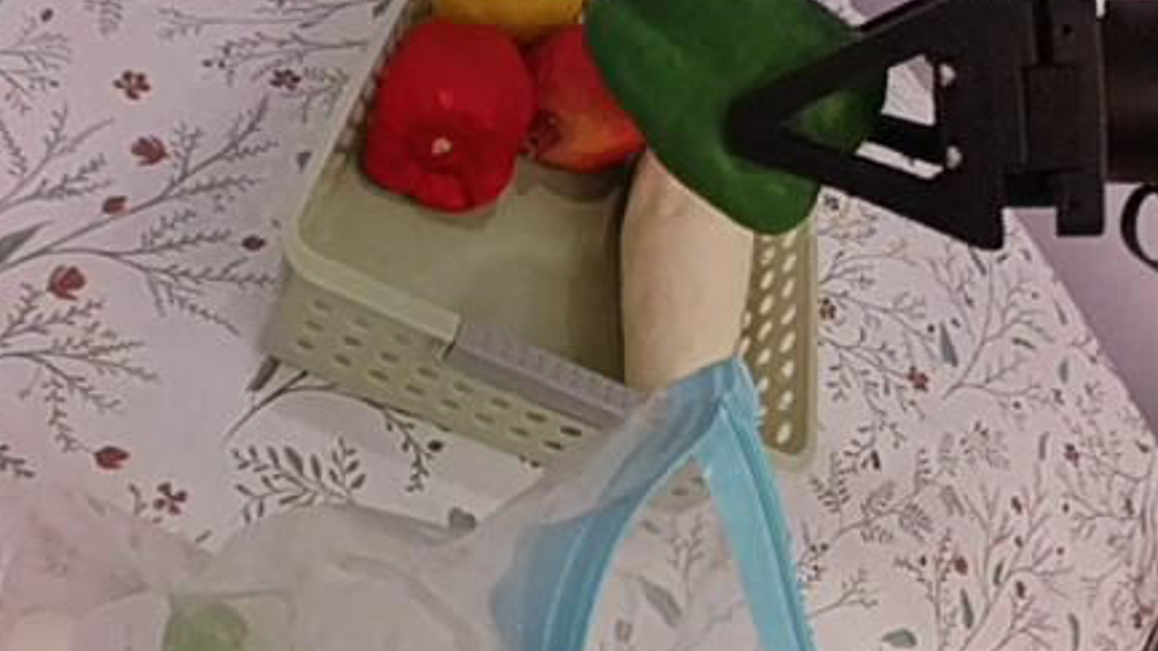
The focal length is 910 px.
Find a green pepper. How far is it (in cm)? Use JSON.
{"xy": [692, 33], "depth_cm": 24.3}
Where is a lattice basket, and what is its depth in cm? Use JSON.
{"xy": [381, 304], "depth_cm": 27.9}
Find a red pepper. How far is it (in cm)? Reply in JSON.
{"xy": [454, 113], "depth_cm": 35.7}
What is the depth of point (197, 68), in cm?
38.4
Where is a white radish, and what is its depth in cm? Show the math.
Position in the image: (684, 261)
Edge pixels: (620, 268), (747, 291)
Span in pixels = sqrt((747 - 620)**2 + (291 - 268)**2) = 129 px
True span ~ 5.6 cm
Depth = focal length * true span / span in pixels = 910 * 5.6 / 129 = 39.5 cm
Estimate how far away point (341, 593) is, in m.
0.311
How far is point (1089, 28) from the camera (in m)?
0.186
